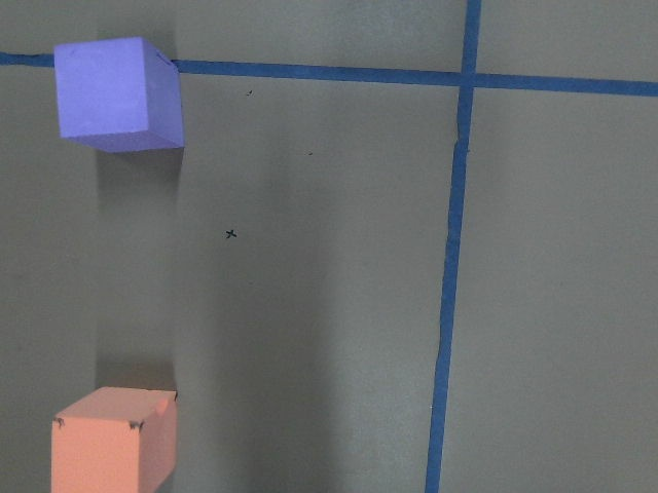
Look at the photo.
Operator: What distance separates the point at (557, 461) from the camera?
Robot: 0.348 meters.
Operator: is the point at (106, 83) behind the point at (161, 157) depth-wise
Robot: No.
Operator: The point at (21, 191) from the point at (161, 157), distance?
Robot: 0.117 meters.
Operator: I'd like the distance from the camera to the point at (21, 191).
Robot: 0.371 meters.
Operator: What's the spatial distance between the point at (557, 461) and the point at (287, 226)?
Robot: 0.264 meters.
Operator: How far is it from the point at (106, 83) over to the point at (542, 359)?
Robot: 0.354 meters.
